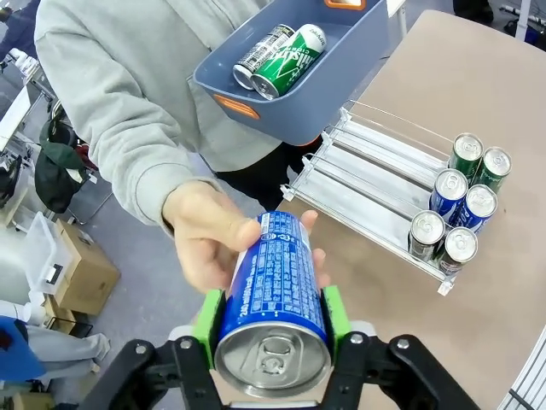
[request] Check if the spot at (334, 325) is closer to camera than the spot at (272, 190). Write 1 for yes and 0 for no.
[reply] 1
[request] Estimate depth: the spot at (499, 222).
[reply] roughly 0.471 metres
[request] distance camera the spot at (104, 44)
[reply] roughly 0.373 metres
[request] Give an estimate of the distance between the spot at (127, 141) and the spot at (230, 315).
[reply] roughly 0.317 metres
[request] The spot at (230, 315) — depth?
[reply] roughly 0.118 metres
